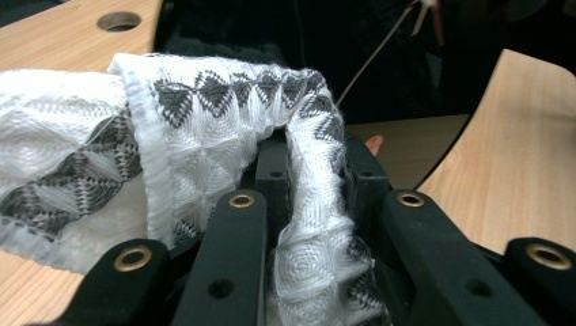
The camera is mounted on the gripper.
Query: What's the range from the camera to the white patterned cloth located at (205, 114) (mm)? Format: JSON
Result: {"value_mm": 84}
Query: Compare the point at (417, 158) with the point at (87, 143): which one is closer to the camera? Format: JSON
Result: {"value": "point at (87, 143)"}
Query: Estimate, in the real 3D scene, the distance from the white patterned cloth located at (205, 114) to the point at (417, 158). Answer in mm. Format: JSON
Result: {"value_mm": 129}
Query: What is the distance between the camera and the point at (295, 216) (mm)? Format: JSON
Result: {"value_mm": 82}
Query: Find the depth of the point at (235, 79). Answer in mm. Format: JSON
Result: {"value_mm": 89}
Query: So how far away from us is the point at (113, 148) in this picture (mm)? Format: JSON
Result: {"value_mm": 75}
